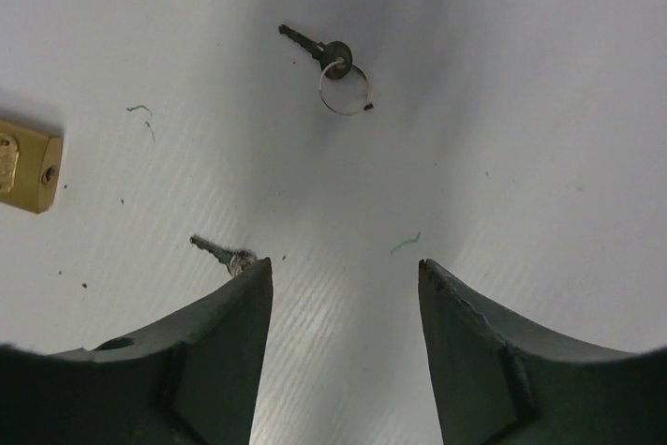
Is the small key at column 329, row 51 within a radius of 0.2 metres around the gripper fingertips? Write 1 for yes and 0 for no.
1
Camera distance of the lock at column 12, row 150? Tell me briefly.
Roughly 0.172 metres.
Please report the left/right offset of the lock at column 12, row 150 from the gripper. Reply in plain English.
0.143 metres left to line up with the lock at column 12, row 150.
